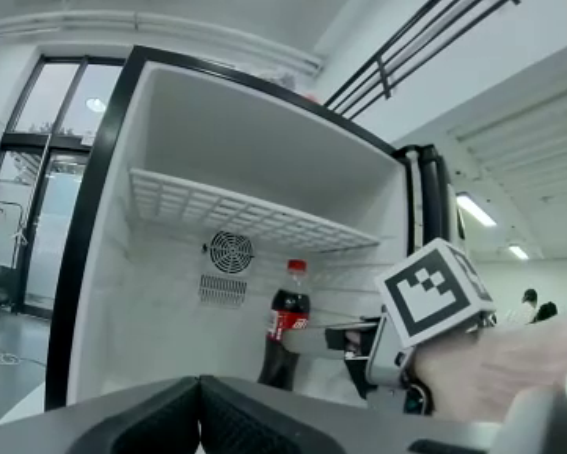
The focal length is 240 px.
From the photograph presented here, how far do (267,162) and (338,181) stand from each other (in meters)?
0.125

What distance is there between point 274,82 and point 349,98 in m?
3.294

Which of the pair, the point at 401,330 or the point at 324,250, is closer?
the point at 401,330

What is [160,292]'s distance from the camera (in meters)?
0.347

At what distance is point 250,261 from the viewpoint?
1.444 ft

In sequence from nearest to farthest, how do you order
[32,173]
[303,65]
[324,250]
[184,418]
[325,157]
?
[184,418] < [325,157] < [324,250] < [32,173] < [303,65]

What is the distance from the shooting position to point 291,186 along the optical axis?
0.434 meters

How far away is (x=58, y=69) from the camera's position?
100.47 inches

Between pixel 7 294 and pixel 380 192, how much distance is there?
391.2 cm

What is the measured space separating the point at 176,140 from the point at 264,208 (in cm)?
15.5

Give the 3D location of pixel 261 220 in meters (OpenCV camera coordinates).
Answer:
(-0.030, -0.009, 0.339)

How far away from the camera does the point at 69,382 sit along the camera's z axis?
114 millimetres

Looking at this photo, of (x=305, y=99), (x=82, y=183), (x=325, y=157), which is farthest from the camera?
(x=325, y=157)

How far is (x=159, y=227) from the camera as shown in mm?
366

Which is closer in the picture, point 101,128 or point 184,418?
point 184,418

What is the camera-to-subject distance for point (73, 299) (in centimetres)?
13.2

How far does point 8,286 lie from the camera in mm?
1639

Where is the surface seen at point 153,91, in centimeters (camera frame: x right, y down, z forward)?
(-13.5, -16.2, 23.0)

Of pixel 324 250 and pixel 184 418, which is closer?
pixel 184 418

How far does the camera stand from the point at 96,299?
0.159 metres

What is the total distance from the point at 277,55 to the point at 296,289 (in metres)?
4.658

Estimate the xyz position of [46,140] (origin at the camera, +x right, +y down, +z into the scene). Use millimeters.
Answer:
(-3281, -1480, 2293)

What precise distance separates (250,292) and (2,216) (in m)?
3.878
